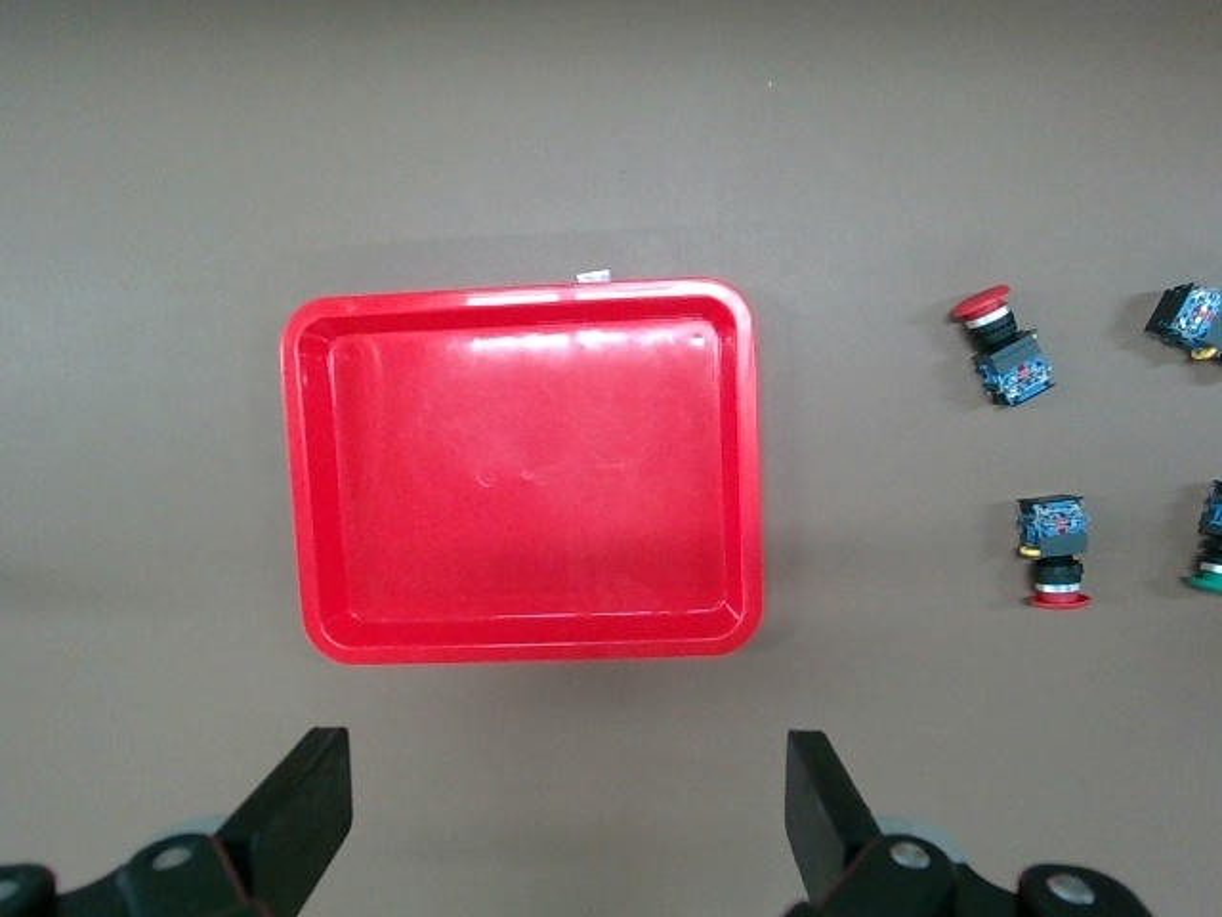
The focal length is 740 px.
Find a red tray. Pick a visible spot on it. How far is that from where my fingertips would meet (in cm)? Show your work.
Where the fingertips would meet: pixel (570, 746), depth: about 16.4 cm
Red tray: pixel (526, 467), depth: about 54.3 cm
Ahead = object depth - fingertip depth = 54.3 - 16.4 = 37.9 cm
Right of the fingertips: about -5.6 cm
Down from the fingertips: about -6.2 cm
Straight-line distance = sqrt(ahead^2 + right^2 + down^2) = sqrt(37.9^2 + (-5.6)^2 + (-6.2)^2) = 38.8 cm
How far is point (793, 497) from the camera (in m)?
0.538
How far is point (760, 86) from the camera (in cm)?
51.1
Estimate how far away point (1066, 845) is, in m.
0.552
